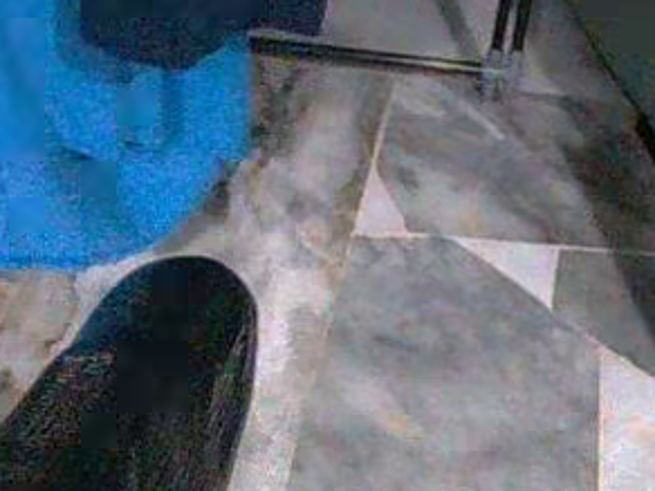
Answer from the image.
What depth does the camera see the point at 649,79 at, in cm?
113.5cm.

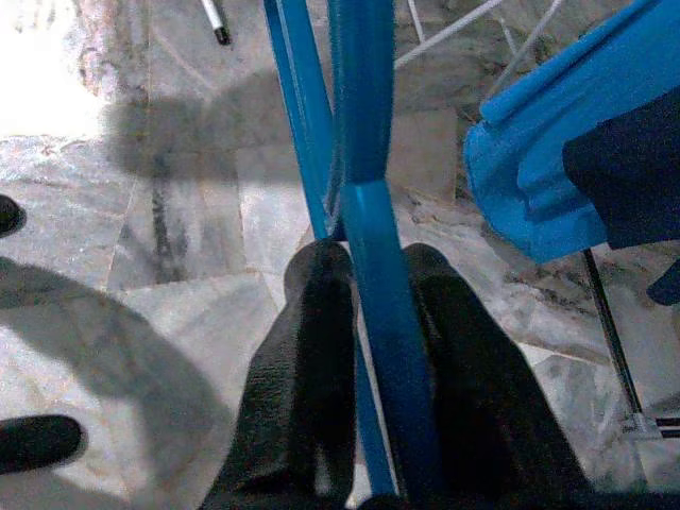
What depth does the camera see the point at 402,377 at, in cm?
6.3cm.

